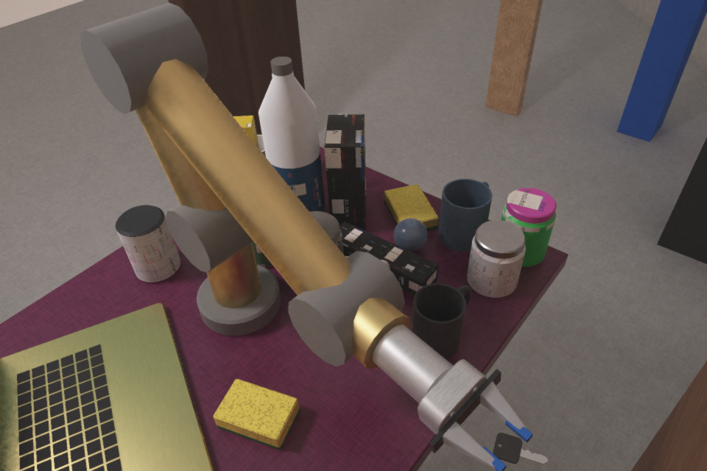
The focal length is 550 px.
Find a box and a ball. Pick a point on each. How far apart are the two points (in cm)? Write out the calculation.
Box: at (346, 168), depth ≈ 87.1 cm
Ball: at (410, 234), depth ≈ 88.9 cm
Gap across the image ≈ 14.8 cm
Depth gap = 88.9 − 87.1 = 1.8 cm
Distance = √(gap across the image² + depth gap²) = √(14.8² + 1.8²) = 14.9 cm
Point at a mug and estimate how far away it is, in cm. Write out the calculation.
Pixel: (440, 309)
Opposite edges: (412, 312), (463, 324)
Span in the image = √((463 − 412)² + (324 − 312)²) = 52 px
True span ≈ 6.8 cm
Depth = focal length × true span ÷ span in the image = 550 × 6.8 ÷ 52 = 71.9 cm
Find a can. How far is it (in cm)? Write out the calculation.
Pixel: (148, 243)
Opposite edges: (134, 207), (165, 279)
Span in the image = √((165 − 134)² + (279 − 207)²) = 78 px
True span ≈ 12.5 cm
Depth = focal length × true span ÷ span in the image = 550 × 12.5 ÷ 78 = 88.1 cm
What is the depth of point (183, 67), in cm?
61.0
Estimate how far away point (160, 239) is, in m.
0.847
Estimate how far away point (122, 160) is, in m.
2.863
